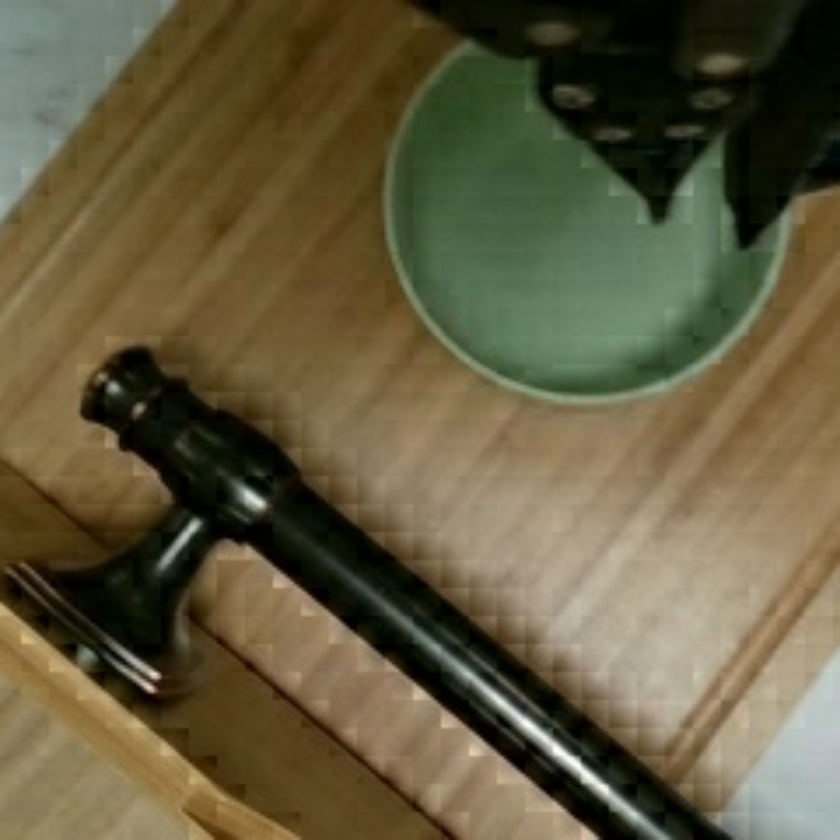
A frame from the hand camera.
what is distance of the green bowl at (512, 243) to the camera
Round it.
35 centimeters

